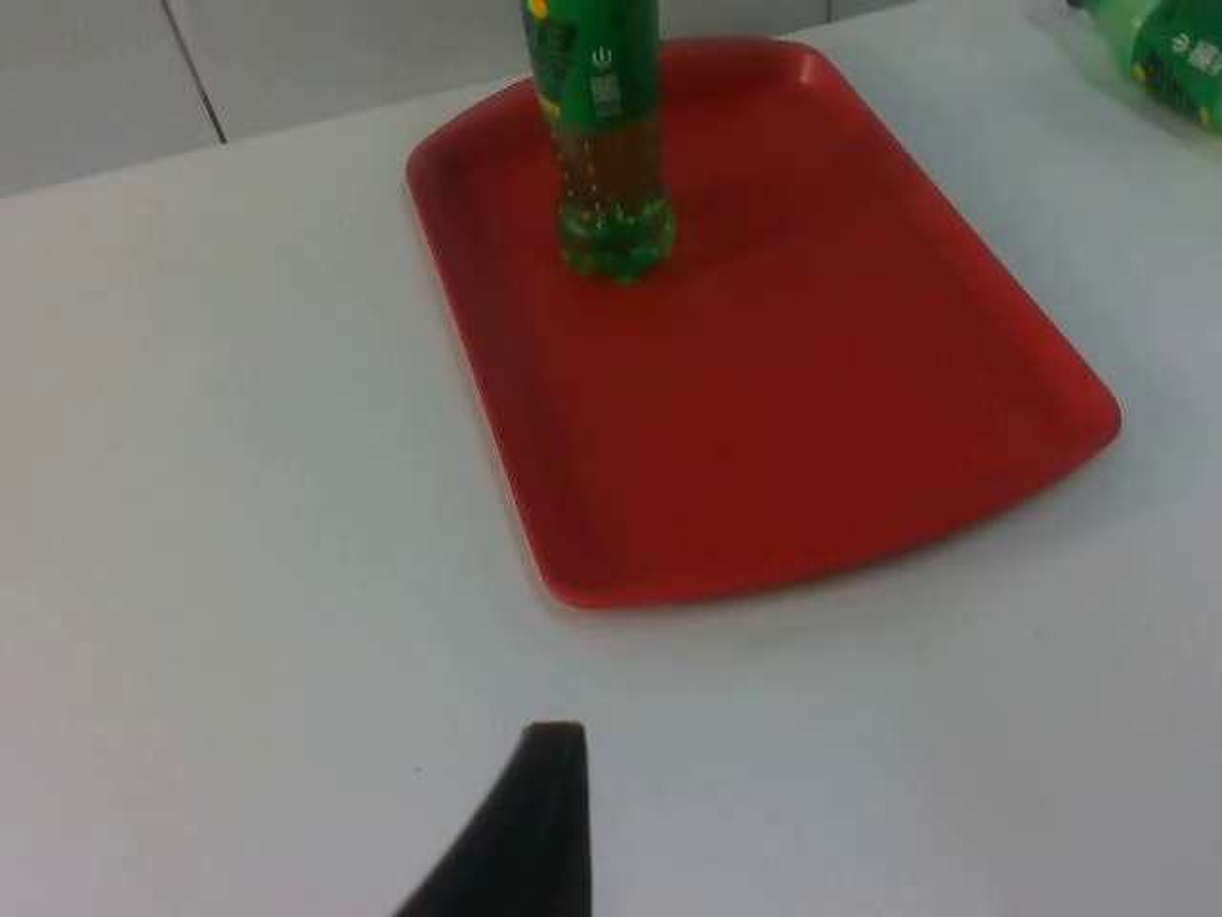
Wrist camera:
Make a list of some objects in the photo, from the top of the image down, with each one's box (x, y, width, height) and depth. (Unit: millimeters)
green bottle: [521, 0, 155, 281]; 495 mm
red tray: [407, 40, 712, 568]; 546 mm

